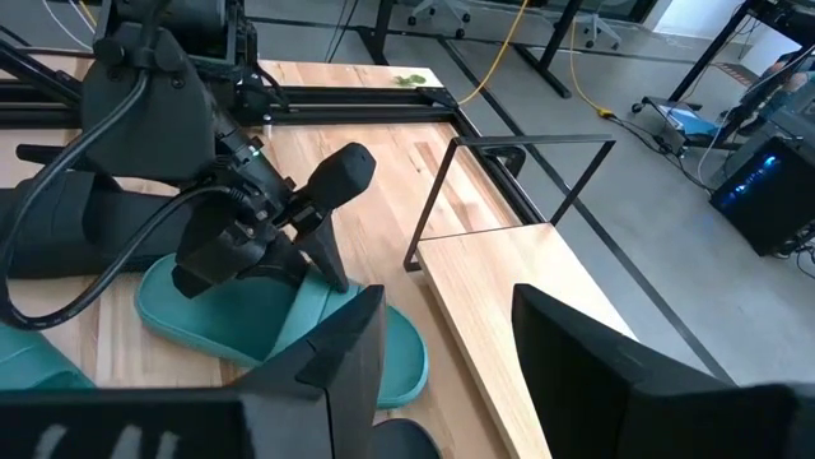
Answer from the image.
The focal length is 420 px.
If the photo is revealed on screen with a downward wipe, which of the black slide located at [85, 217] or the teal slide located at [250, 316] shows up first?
the black slide
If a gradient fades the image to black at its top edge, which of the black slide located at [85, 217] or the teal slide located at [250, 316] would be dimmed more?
the black slide
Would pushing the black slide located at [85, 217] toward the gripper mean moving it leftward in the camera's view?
no
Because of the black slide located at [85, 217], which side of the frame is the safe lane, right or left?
right
